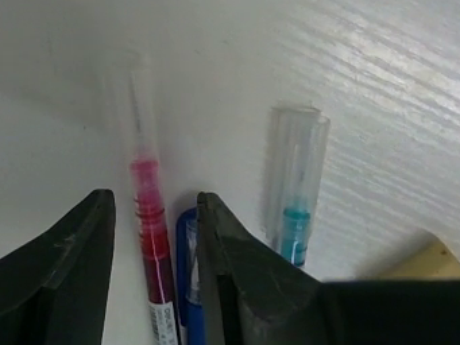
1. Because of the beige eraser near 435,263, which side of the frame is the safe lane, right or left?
left
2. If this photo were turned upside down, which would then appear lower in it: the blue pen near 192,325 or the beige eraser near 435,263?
the beige eraser
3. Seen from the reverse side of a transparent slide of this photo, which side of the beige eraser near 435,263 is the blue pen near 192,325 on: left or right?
right
